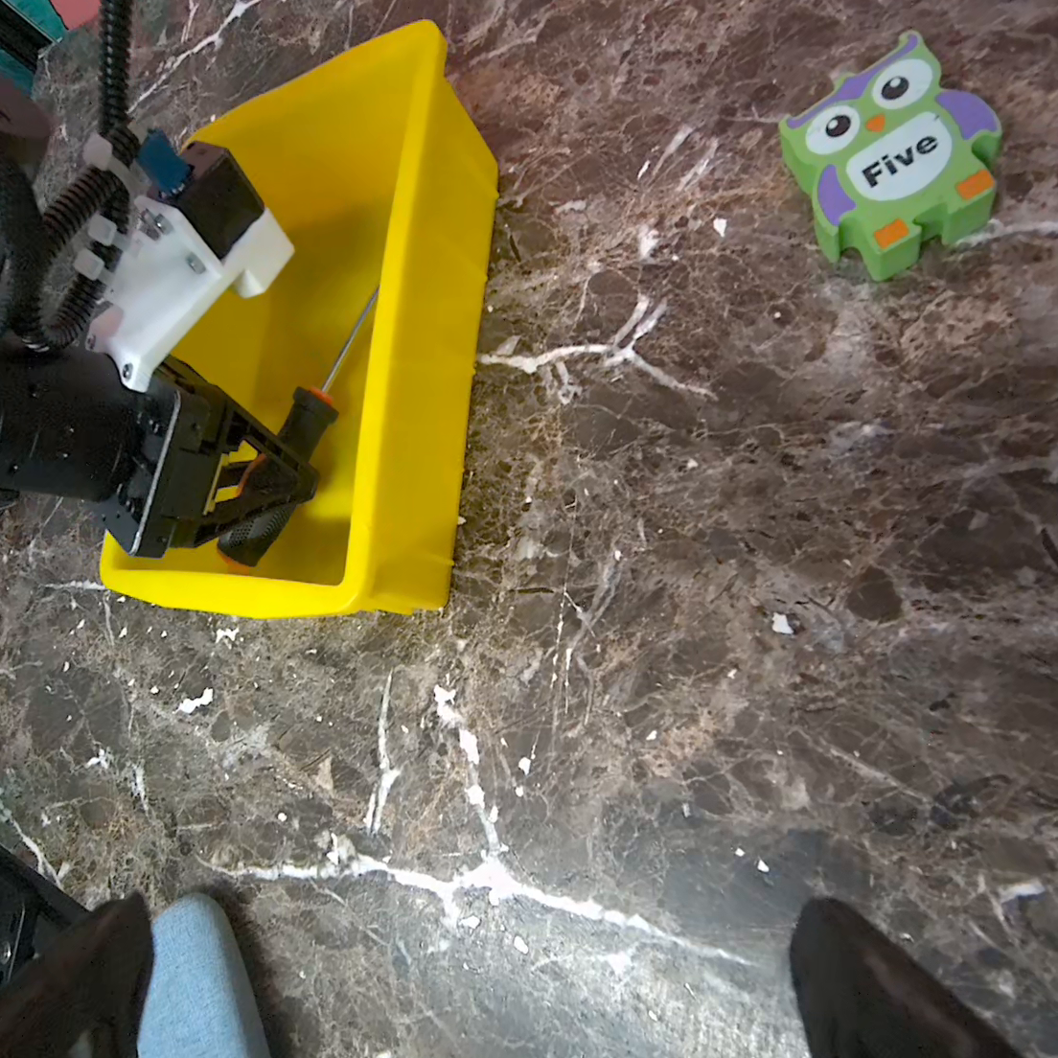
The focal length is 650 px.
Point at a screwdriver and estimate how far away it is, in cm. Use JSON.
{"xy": [253, 536], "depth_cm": 34.0}
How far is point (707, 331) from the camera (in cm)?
26.3
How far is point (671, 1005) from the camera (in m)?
0.230
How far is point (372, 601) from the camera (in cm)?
26.1
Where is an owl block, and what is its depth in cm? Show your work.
Position in the image: (891, 145)
Opposite edges: (838, 85), (952, 242)
Apparent size = sqrt((952 - 838)**2 + (242 - 85)**2) = 194 px
Real size ~ 6.8 cm
Depth = focal length * real size / apparent size = 650 * 6.8 / 194 = 22.8 cm
